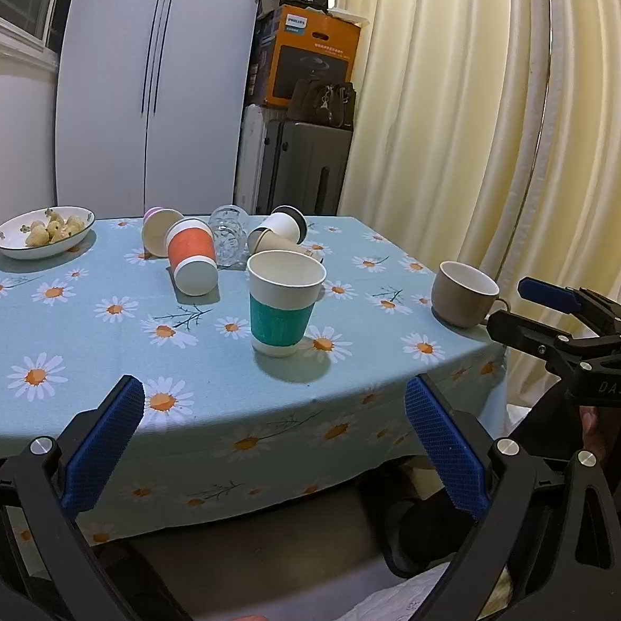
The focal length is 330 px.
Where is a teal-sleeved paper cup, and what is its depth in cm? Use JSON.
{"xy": [285, 324], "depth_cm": 30.4}
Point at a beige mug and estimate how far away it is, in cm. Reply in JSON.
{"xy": [464, 295], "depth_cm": 38.8}
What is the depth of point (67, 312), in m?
0.333
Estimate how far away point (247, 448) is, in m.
0.283
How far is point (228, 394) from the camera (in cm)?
27.6
